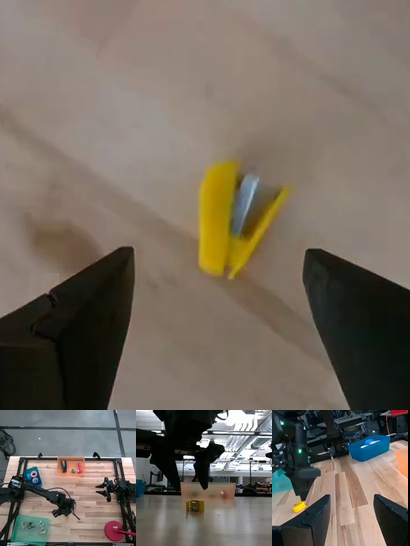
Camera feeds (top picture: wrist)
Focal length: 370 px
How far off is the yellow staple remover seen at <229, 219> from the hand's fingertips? About 26 millimeters straight-line.
